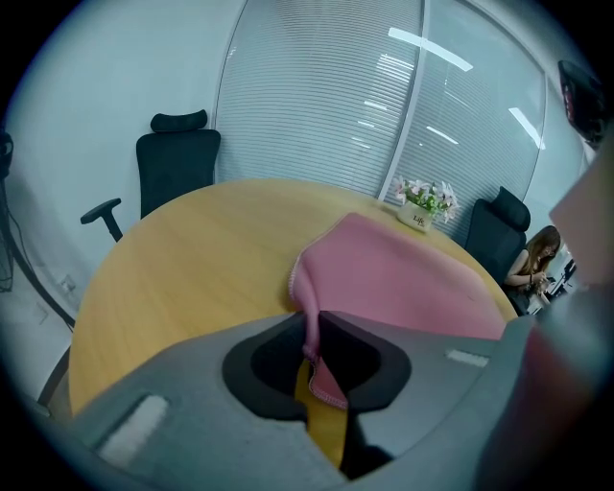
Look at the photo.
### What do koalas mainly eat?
Eucalyptus leaves

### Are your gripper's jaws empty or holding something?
Holding a pink cloth

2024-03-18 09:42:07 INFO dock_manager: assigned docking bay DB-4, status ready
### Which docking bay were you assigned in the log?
You were assigned docking bay DB-4.

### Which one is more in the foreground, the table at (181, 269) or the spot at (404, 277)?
the table

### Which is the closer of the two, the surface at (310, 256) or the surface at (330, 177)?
the surface at (310, 256)

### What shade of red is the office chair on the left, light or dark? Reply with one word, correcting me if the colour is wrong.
Black

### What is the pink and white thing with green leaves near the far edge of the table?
A pot of flowers

